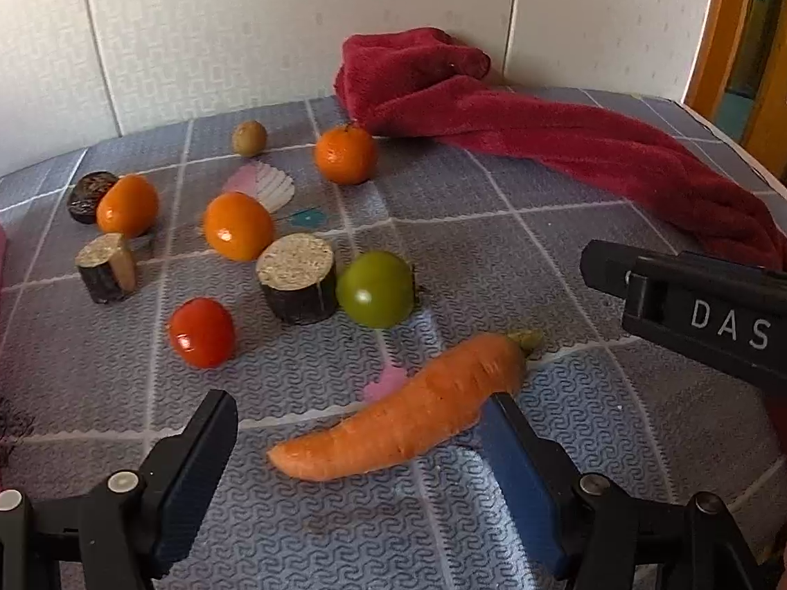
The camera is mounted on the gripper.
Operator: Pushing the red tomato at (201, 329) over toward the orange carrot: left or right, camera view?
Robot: right
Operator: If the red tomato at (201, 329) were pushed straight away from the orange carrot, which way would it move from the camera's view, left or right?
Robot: left
